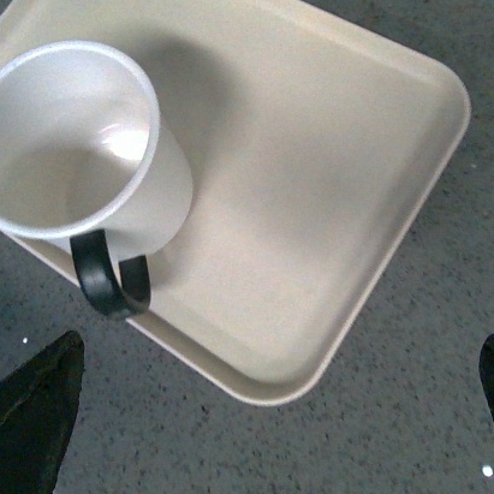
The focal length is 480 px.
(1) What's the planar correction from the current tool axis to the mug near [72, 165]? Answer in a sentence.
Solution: To line the gripper up with the mug near [72, 165] in its own frame, it should move 11.4 centimeters to the left and 3.8 centimeters down.
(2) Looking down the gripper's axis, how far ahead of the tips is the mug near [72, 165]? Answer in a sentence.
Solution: Moving straight along its axis, the tool tip reaches the level of the mug near [72, 165] after 20.2 centimeters.
